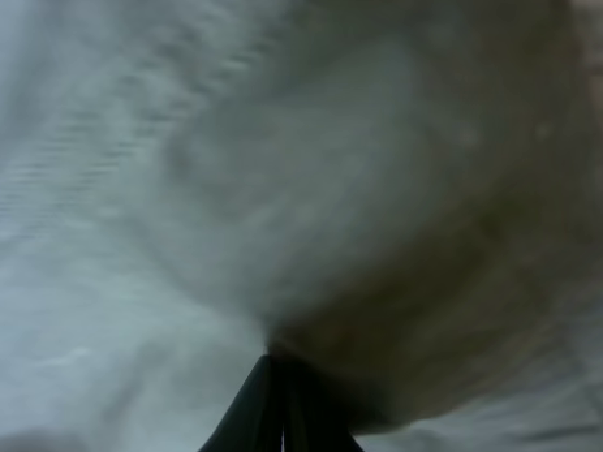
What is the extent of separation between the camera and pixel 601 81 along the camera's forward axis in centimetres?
8.0

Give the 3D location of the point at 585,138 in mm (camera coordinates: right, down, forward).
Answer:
(55, -17, 84)

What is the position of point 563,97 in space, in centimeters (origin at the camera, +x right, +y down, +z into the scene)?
(5.0, -2.4, 8.2)

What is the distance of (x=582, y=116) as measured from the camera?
8.3 centimetres

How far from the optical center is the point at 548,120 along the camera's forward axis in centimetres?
8.4

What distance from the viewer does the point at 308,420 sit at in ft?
0.209

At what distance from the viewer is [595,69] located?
8.0 centimetres

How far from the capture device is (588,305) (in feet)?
0.305

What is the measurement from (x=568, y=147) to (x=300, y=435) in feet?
0.241

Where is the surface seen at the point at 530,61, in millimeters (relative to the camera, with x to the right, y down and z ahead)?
(43, -31, 80)

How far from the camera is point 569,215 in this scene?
8.9 cm

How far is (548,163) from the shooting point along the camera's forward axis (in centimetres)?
8.6

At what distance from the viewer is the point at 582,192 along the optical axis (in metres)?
0.087
